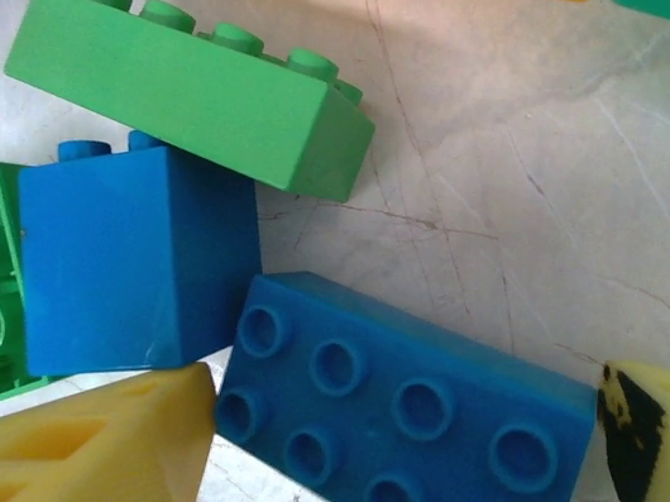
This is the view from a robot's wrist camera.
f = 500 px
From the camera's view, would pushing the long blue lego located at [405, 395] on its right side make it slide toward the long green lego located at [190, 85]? yes
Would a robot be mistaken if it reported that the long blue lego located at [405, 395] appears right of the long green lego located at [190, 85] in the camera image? no
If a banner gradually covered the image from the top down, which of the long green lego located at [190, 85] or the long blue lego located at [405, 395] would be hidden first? the long green lego
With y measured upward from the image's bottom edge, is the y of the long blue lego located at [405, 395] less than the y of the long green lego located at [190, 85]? yes
